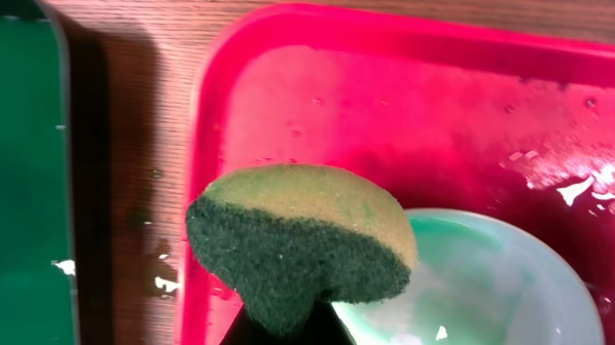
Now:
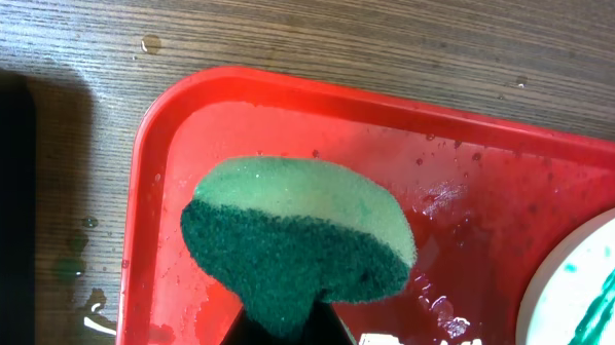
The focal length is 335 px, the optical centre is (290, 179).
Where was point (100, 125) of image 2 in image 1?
[163, 77]
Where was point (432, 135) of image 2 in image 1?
[525, 74]
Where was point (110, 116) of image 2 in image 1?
[172, 67]
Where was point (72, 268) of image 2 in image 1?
[141, 217]
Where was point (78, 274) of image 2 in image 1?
[147, 223]
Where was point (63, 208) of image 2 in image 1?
[133, 159]
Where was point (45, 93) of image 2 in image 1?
[116, 48]
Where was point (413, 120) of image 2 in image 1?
[503, 56]
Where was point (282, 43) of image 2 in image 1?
out of view
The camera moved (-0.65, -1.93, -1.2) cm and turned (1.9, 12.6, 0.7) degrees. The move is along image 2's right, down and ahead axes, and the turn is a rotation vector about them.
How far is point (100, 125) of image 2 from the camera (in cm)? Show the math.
In image 1: (163, 77)
Lens distortion: small
Corrected for the turn = (163, 77) rotated by (-1.9, -12.6, -0.7) degrees = (70, 80)
Disparity in y = 80 − 125 = -45 px
Pixels from centre = 80 − 179 = -99 px
Depth = (focal length × move down − pixels from centre × move ahead) ÷ disparity = (335 × (-1.93) − (-99) × (-1.2)) ÷ (-45) = (-646.55 − 118.8) ÷ (-45) = -765.35 ÷ (-45) = 17.0 cm
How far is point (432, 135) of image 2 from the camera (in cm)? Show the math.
In image 1: (525, 74)
Lens distortion: small
Corrected for the turn = (525, 74) rotated by (-1.9, -12.6, -0.7) degrees = (426, 95)
Disparity in y = 95 − 135 = -40 px
Pixels from centre = 95 − 179 = -84 px
Depth = (focal length × move down − pixels from centre × move ahead) ÷ disparity = (335 × (-1.93) − (-84) × (-1.2)) ÷ (-40) = (-646.55 − 100.8) ÷ (-40) = -747.35 ÷ (-40) = 18.7 cm
